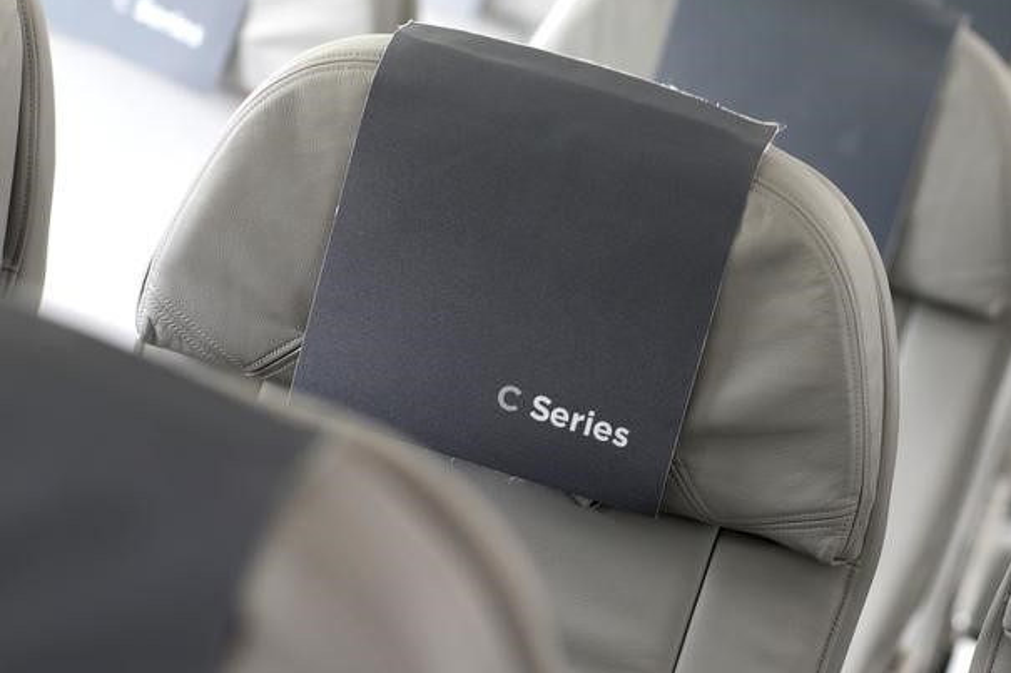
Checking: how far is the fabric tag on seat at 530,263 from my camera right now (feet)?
6.1 feet
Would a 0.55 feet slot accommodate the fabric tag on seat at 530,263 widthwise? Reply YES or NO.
NO
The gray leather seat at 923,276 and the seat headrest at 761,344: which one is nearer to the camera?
the seat headrest
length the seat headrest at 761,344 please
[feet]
1.4 feet
